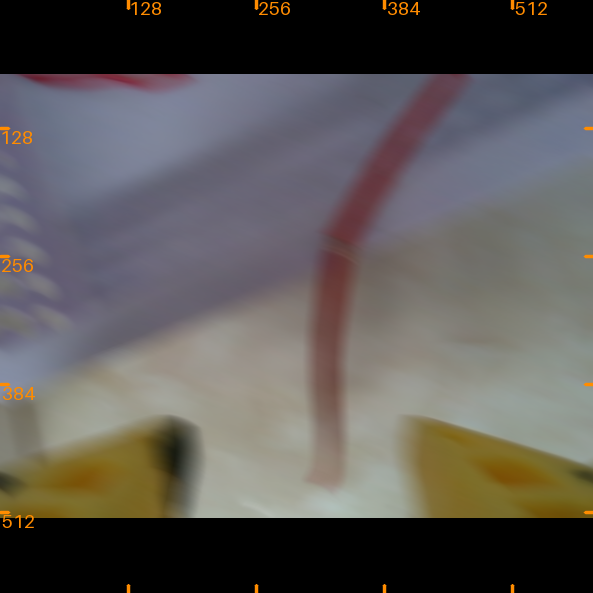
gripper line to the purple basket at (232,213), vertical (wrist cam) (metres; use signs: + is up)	0.039
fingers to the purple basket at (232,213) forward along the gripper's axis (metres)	0.084
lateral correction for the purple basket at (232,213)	left
